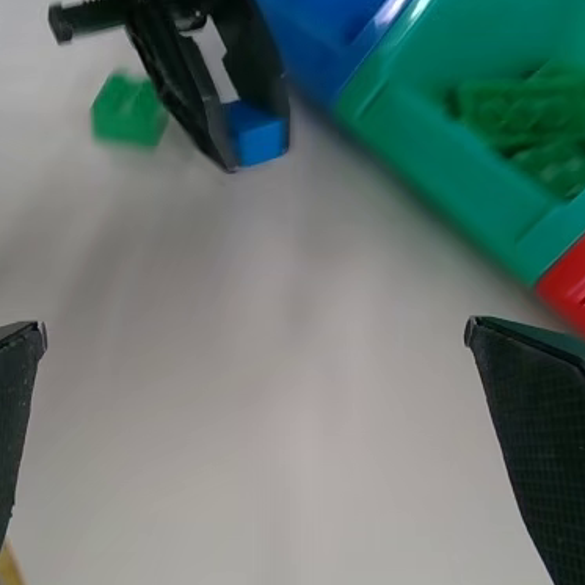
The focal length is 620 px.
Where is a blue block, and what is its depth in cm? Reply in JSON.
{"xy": [257, 132], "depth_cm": 27.0}
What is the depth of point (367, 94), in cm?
27.1
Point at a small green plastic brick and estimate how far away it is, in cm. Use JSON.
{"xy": [129, 115], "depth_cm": 28.9}
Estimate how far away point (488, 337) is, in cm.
9.7
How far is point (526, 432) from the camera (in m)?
0.085
